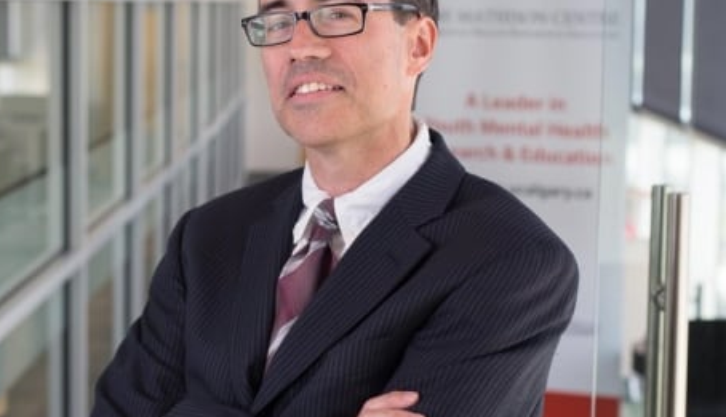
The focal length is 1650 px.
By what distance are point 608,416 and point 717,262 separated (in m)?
0.25

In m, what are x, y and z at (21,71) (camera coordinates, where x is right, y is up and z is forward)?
(-0.84, 0.34, 4.05)

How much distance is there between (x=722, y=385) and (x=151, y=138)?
390cm

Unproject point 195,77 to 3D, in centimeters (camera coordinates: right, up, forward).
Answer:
(-76, 59, 748)

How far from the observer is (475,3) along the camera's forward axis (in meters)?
2.80

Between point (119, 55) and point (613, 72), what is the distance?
319 centimetres

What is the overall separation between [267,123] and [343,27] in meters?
8.03

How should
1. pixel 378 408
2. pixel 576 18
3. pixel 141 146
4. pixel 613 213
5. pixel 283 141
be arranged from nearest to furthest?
pixel 378 408 → pixel 613 213 → pixel 576 18 → pixel 141 146 → pixel 283 141

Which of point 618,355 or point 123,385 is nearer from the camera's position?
point 123,385

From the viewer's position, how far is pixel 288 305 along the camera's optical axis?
1.69 m

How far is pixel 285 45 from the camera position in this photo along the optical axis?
162cm

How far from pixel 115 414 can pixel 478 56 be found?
1272mm

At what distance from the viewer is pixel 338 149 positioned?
5.46 feet

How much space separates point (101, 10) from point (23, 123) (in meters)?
0.90

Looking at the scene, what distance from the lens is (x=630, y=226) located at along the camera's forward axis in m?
2.17

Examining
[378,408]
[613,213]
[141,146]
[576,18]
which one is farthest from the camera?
[141,146]

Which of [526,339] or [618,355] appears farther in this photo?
[618,355]

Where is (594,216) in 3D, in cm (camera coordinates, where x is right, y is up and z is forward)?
(38, -1, 276)

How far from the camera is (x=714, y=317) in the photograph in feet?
7.34

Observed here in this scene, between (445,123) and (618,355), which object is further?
(445,123)

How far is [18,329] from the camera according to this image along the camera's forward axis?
12.8ft

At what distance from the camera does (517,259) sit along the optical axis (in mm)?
1610

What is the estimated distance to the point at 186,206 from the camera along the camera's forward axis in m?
6.93
